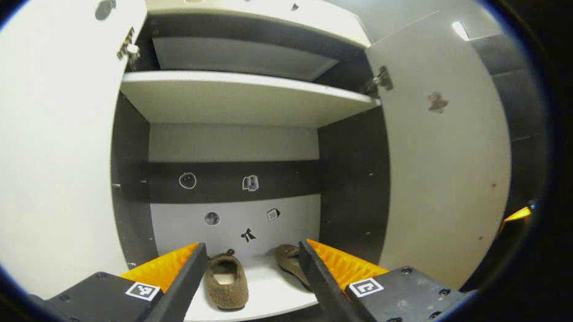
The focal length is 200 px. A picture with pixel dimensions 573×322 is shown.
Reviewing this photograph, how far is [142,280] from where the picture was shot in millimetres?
66

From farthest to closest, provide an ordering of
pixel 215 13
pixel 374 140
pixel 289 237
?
1. pixel 289 237
2. pixel 374 140
3. pixel 215 13

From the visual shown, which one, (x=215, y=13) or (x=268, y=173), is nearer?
(x=215, y=13)

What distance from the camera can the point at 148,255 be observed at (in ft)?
0.975

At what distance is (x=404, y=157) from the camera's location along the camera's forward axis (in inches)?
12.96

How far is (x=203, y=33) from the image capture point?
0.299m

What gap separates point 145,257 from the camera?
10.75 inches

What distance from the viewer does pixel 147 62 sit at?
0.902 feet

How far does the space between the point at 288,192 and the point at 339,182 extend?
148 millimetres

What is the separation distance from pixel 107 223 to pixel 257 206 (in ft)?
1.305

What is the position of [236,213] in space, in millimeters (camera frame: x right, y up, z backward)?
(-128, -161, -492)

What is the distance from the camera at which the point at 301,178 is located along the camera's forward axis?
57.4 centimetres

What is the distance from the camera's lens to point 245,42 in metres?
0.362

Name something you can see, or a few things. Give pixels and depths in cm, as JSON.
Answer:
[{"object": "shoe cabinet", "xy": [250, 101], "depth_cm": 34.5}]

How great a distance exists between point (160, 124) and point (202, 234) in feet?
1.163

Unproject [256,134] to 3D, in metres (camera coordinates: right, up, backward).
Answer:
(-0.080, 0.082, -0.525)

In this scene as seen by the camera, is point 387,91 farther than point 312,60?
No

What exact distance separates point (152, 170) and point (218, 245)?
28.9cm
